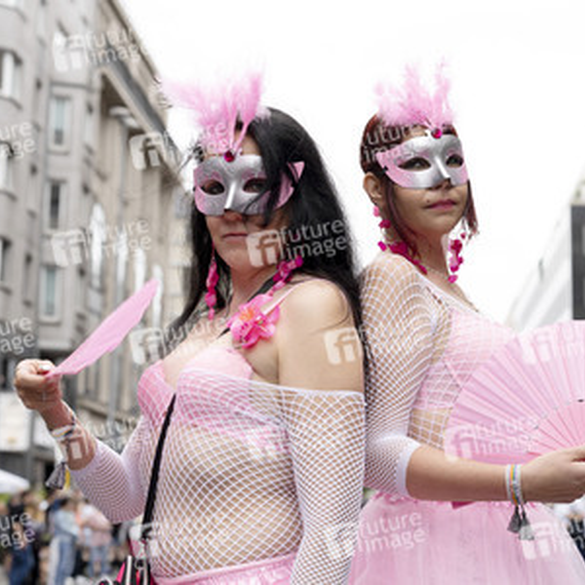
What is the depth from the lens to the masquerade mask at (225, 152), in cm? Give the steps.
Edge pixels: (218, 81), (256, 215)
Actual size across the view ≈ 18.9 cm
Size in the image = sqrt((256 - 218)^2 + (215 - 81)^2) = 139 px
Focal length ≈ 1170 px
Depth = focal length * actual size / size in the image = 1170 * 18.9 / 139 = 159.1 cm
